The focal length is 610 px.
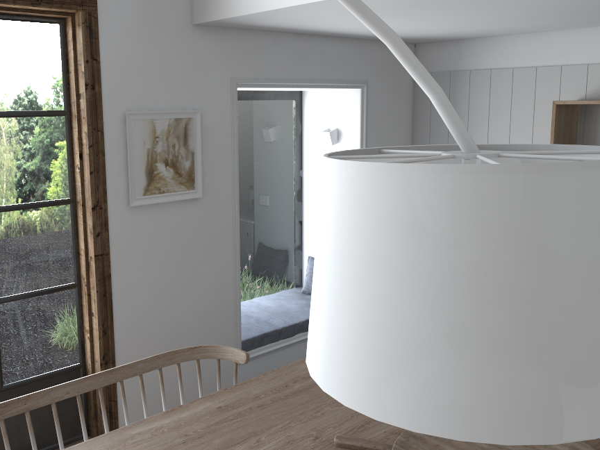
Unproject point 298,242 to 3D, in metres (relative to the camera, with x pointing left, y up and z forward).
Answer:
(0.01, -0.13, 4.74)

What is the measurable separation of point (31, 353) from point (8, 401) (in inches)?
43.2

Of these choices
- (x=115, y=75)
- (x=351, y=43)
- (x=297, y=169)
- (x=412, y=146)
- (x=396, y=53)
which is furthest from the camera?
(x=297, y=169)

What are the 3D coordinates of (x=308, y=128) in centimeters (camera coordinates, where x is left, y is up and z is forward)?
(-6, 72, 453)

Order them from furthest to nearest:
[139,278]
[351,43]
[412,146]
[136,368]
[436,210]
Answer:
[351,43] → [139,278] → [136,368] → [412,146] → [436,210]

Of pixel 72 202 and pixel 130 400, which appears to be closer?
pixel 72 202

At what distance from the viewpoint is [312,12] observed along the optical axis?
277cm

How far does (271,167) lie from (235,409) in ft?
8.59

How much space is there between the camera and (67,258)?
3030mm

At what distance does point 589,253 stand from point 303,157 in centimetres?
402

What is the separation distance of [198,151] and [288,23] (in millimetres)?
824

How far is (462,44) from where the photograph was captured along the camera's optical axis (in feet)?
13.6

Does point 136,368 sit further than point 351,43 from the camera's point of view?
No

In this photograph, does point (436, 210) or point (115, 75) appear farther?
point (115, 75)

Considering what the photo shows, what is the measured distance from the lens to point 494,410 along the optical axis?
651 millimetres

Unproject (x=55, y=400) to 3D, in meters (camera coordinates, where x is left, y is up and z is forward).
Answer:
(0.82, -0.59, 2.04)

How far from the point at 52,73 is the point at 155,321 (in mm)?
1366

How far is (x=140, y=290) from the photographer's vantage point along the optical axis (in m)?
3.18

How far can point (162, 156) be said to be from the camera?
123 inches

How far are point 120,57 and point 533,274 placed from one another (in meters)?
2.67

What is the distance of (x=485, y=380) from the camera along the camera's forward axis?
65 cm

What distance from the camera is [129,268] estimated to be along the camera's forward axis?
10.2 feet

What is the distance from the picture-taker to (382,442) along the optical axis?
73.1 inches
